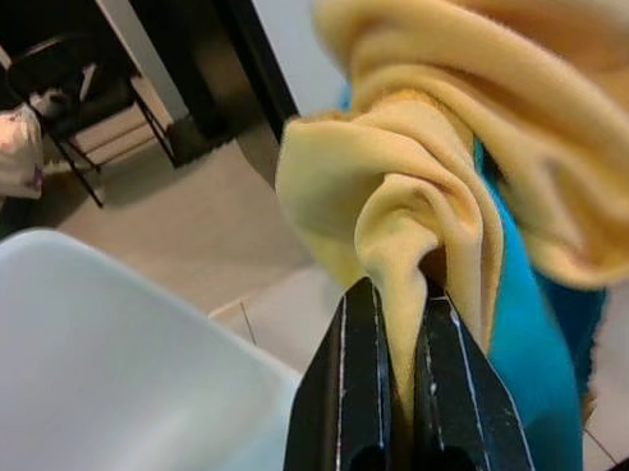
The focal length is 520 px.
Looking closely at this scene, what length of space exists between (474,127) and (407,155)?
2.8cm

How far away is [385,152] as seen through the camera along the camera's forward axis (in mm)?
94

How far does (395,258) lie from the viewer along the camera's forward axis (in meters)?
0.09

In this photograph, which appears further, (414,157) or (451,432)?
(414,157)

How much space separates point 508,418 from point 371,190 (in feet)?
0.15

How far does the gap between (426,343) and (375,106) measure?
5.4 centimetres

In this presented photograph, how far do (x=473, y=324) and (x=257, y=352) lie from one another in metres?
0.78

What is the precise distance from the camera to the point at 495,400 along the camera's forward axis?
0.226 ft

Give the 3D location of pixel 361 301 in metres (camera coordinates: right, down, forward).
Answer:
(0.008, 0.011, 0.086)

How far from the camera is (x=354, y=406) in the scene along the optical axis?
2.69 inches

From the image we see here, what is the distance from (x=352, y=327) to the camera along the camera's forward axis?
8.0 cm

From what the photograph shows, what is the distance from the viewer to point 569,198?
10.8 cm

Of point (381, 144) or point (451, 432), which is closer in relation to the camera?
point (451, 432)

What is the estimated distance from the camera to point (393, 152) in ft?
0.30

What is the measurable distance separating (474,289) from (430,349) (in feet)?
0.06

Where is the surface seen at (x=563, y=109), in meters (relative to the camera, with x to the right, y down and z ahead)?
(0.050, -0.026, 0.101)

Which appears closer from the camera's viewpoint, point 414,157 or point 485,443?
point 485,443

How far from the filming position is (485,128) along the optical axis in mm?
109

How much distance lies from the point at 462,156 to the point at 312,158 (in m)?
0.03

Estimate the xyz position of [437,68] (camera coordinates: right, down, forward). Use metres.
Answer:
(0.027, -0.037, 0.111)

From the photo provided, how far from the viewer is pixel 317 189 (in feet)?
0.36
